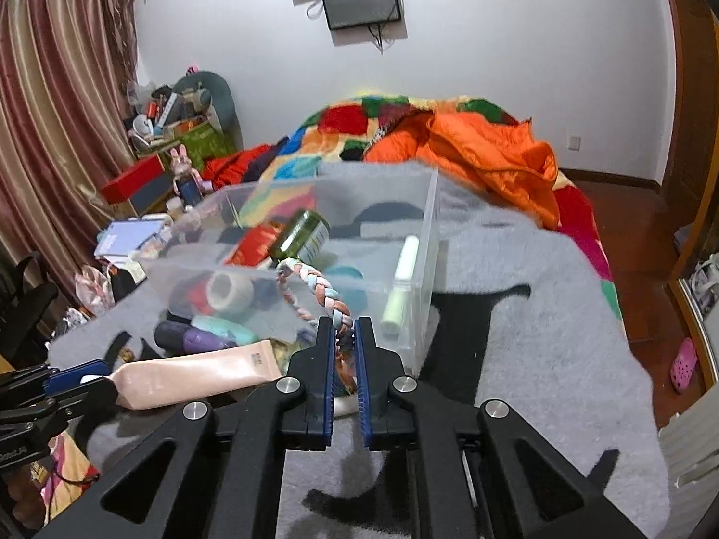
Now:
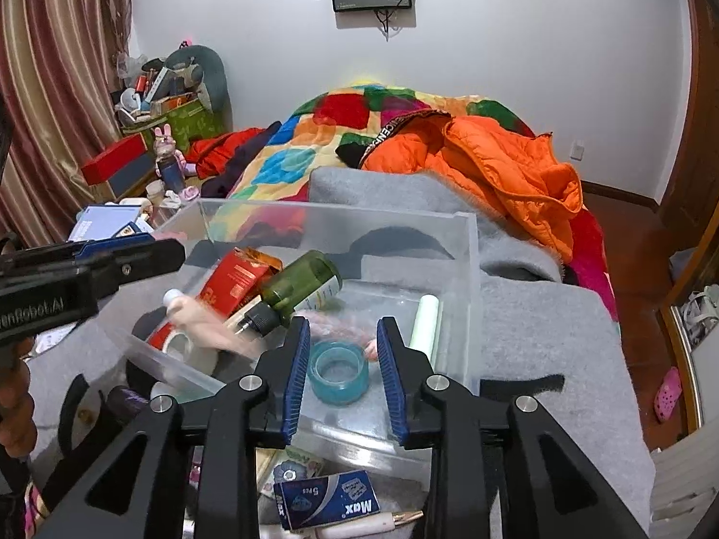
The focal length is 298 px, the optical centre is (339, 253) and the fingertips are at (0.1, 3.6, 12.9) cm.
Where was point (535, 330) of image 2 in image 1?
[503, 257]
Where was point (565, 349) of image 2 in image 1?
[532, 269]
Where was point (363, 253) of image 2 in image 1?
[362, 222]
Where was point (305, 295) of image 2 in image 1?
[303, 243]
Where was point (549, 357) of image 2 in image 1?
[516, 275]
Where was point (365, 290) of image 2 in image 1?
[362, 244]
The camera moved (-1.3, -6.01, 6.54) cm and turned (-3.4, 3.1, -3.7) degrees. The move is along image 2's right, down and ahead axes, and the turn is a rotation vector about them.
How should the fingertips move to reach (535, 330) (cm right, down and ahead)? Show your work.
Match in image 1: (503, 257)
Lens distortion: too large to triangulate
Estimated depth: about 18.6 cm
Right of the camera: about 15.1 cm
Down from the camera: about 5.9 cm
Offset = (right, down, depth) - fingertips = (15.1, 5.9, 18.6) - (0.1, 3.6, 12.9) = (15.0, 2.3, 5.7) cm
Between the fingers? no
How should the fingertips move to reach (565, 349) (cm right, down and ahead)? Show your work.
Match in image 1: (532, 269)
Lens distortion: too large to triangulate
Estimated depth: about 16.6 cm
Right of the camera: about 16.9 cm
Down from the camera: about 7.2 cm
Offset = (right, down, depth) - fingertips = (16.9, 7.2, 16.6) - (0.1, 3.6, 12.9) = (16.8, 3.6, 3.7) cm
Between the fingers? no
